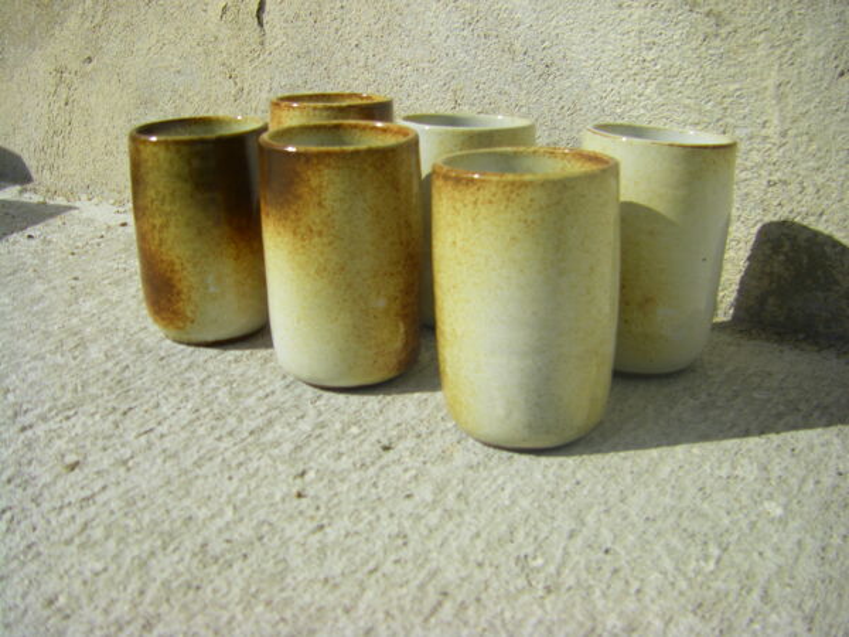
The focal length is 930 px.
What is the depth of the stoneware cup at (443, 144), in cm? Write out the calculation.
Edge pixels: (404, 115), (430, 326)
True size ≈ 12.2 cm
Size in the image = √((430 - 404)² + (326 - 115)²) = 213 px
Depth = focal length × true size / size in the image = 930 × 12.2 / 213 = 53.3 cm
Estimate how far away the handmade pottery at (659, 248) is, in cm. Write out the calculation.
Edge pixels: (656, 126), (656, 374)
True size ≈ 12.7 cm
Size in the image = 374 - 126 = 248 px
Depth = focal length × true size / size in the image = 930 × 12.7 / 248 = 47.6 cm
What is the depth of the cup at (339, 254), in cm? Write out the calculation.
Edge pixels: (339, 121), (339, 388)
True size ≈ 13.1 cm
Size in the image = 388 - 121 = 267 px
Depth = focal length × true size / size in the image = 930 × 13.1 / 267 = 45.6 cm
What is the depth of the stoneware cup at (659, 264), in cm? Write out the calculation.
Edge pixels: (661, 127), (641, 374)
True size ≈ 12.7 cm
Size in the image = √((661 - 641)² + (374 - 127)²) = 248 px
Depth = focal length × true size / size in the image = 930 × 12.7 / 248 = 47.6 cm
